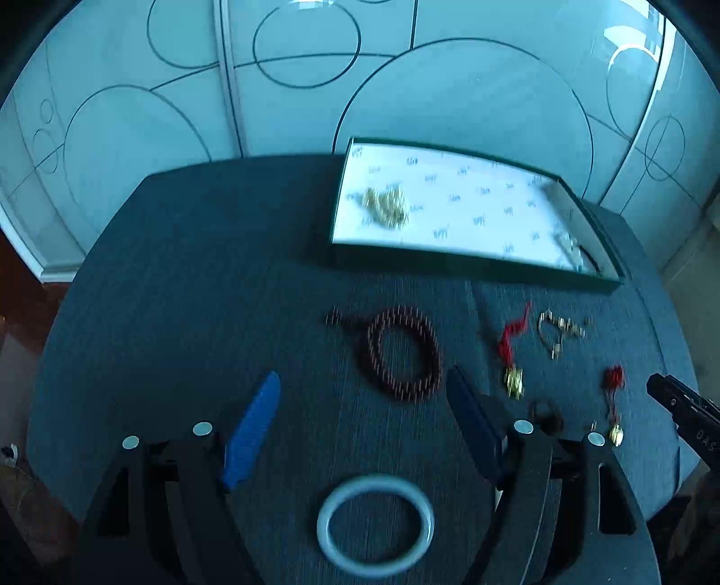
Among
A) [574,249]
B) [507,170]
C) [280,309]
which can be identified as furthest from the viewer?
[507,170]

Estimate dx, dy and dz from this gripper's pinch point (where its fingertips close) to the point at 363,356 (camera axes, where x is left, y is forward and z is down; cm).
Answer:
(-0.1, 6.1, 0.4)

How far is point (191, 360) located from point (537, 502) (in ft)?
0.732

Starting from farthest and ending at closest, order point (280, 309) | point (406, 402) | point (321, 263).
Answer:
point (321, 263) > point (280, 309) > point (406, 402)

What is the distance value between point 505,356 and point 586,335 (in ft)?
0.376

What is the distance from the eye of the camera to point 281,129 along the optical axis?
0.357m

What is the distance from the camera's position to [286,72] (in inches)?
10.93

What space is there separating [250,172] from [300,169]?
72mm

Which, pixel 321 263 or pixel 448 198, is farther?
pixel 448 198

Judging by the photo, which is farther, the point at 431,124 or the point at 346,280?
the point at 431,124

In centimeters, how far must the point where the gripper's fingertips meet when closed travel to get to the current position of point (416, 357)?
7.3

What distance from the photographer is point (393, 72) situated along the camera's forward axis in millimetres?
281

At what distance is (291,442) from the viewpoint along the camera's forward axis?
0.510 ft

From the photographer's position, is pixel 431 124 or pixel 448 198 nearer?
pixel 448 198

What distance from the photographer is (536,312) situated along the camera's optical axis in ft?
0.717

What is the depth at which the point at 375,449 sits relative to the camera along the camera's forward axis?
15.6cm

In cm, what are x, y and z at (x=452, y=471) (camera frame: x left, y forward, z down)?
(-5.8, 14.7, 11.0)

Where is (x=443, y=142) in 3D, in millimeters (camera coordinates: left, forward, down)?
(-128, 369, -250)

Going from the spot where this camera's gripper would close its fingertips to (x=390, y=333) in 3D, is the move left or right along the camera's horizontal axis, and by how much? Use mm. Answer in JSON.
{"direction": "right", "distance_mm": 21}

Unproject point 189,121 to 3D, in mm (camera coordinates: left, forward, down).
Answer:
(290, 320, -300)

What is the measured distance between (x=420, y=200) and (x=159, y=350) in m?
0.305

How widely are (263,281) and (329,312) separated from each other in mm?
66

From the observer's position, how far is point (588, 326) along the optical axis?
212 millimetres

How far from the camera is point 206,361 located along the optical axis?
0.598 feet

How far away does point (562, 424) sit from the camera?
153 millimetres

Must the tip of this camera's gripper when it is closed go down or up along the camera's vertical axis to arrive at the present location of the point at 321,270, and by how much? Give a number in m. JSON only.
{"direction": "up", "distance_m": 0.061}

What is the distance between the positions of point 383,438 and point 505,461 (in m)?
0.111
